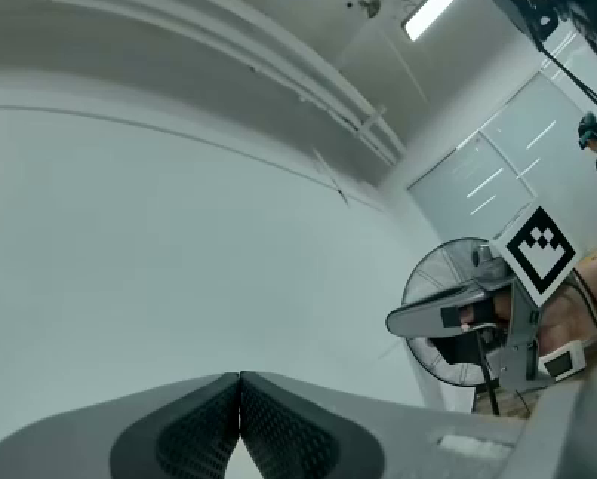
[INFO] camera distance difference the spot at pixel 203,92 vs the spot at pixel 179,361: 77.5 cm
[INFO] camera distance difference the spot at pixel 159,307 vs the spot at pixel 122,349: 10.2 cm
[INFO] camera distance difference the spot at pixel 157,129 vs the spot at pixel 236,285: 12.8 cm
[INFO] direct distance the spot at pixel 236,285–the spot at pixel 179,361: 26.4 cm
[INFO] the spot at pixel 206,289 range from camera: 53.7 cm
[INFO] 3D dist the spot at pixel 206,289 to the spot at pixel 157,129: 69.5 cm
